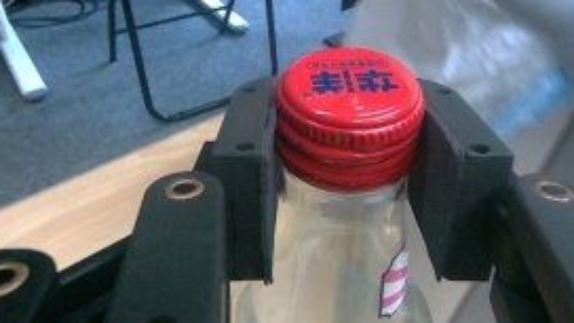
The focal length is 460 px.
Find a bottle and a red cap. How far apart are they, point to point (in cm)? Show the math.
Bottle: at (340, 307), depth ~ 9.6 cm
Red cap: at (347, 93), depth ~ 9.1 cm
Gap in the image plane ~ 4.5 cm
Depth gap = 9.6 - 9.1 = 0.5 cm
Total distance = sqrt(gap in the image plane**2 + depth gap**2) = sqrt(4.5**2 + 0.5**2) = 4.5 cm
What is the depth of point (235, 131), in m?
0.08
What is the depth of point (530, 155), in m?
0.17
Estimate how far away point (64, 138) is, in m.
1.29
